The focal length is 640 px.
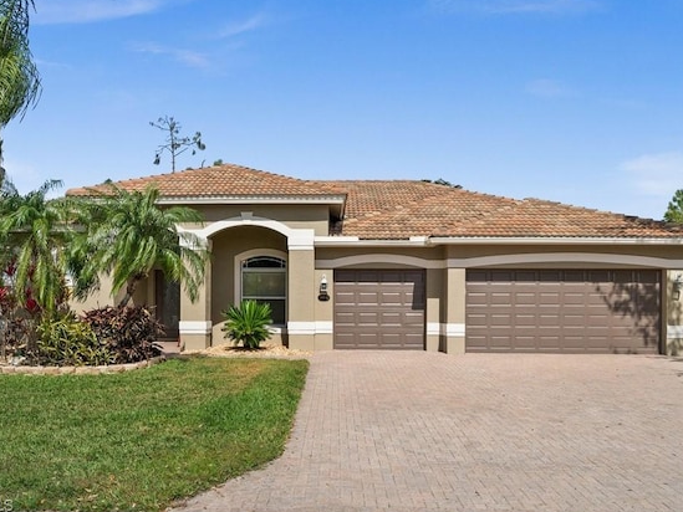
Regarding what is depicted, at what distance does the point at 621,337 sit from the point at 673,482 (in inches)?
469

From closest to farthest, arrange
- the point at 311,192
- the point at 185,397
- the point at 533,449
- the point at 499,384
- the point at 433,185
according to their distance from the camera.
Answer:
1. the point at 533,449
2. the point at 185,397
3. the point at 499,384
4. the point at 311,192
5. the point at 433,185

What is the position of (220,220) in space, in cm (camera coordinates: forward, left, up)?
(1767, 335, 99)

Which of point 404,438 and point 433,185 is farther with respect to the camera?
point 433,185

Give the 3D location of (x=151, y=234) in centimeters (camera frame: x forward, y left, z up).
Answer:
(1372, 412, 47)

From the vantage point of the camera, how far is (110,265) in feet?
44.4

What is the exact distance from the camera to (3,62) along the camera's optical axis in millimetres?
13082

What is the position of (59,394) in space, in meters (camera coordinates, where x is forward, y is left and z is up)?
(10.40, 4.65, -2.28)

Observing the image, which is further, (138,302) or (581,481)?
(138,302)

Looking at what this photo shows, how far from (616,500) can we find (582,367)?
9661 mm

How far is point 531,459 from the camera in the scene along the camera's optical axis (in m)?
7.38

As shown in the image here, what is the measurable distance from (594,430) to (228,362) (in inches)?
329

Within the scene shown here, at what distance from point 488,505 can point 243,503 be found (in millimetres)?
2210

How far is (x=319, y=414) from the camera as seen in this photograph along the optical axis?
9.65 m

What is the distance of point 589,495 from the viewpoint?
242 inches

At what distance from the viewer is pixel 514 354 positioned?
17322mm

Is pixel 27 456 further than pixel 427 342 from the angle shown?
No

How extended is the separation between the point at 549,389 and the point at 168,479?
8163 mm

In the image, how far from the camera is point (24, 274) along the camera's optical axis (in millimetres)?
13085

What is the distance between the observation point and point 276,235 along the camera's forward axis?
61.8 ft

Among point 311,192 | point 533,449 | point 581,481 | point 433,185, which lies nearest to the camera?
point 581,481

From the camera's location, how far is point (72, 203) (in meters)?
13.8

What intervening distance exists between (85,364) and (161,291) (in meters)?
6.50
